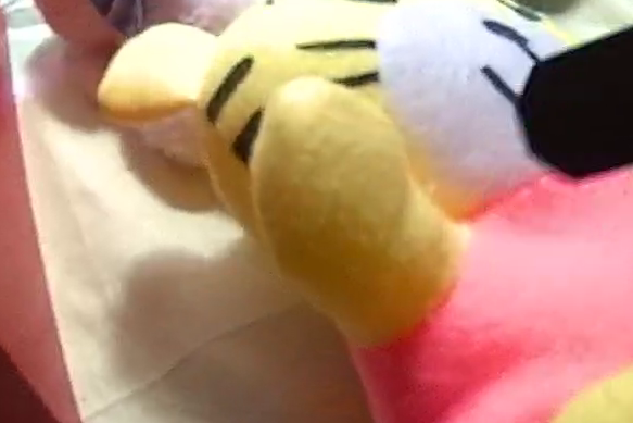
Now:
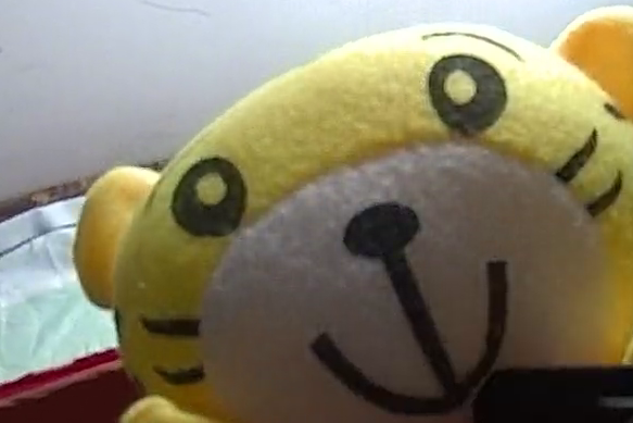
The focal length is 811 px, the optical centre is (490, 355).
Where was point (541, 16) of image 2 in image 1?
out of view
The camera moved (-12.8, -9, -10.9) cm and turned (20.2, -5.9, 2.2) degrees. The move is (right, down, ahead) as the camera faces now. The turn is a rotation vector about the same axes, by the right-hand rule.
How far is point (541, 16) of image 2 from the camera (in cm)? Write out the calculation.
Match in image 1: out of view, so can't triangulate
Depth by eye ~ 73.2 cm
